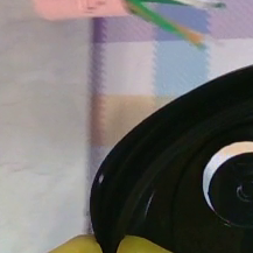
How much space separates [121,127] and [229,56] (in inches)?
8.26

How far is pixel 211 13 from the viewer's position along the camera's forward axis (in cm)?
71.2

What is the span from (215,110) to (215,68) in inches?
25.42

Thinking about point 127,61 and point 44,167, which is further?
point 127,61

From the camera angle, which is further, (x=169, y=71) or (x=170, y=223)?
(x=169, y=71)

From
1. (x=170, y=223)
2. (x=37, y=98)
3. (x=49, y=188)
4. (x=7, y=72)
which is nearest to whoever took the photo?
(x=170, y=223)

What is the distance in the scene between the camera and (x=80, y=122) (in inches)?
26.64

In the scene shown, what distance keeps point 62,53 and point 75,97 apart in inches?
2.82

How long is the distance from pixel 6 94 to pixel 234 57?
1.201ft

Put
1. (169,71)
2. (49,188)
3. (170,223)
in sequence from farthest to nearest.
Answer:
(169,71) > (49,188) > (170,223)

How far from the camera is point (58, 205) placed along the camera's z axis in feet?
2.064

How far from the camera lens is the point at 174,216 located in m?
0.098

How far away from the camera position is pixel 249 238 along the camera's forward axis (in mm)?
98

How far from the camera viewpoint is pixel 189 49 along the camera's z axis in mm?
727

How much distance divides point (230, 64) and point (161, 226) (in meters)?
0.637

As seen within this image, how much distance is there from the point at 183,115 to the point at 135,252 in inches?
1.05

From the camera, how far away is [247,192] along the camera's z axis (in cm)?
9.5

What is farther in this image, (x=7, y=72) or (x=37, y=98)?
(x=37, y=98)

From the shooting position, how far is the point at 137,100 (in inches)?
29.99

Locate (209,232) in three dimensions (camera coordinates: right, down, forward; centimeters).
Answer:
(1.7, 2.2, 9.8)

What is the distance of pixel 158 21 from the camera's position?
0.477m

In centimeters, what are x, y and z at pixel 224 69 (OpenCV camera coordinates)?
(15.1, -8.9, 70.9)

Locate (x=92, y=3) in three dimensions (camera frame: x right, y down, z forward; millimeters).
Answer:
(-39, -142, 519)
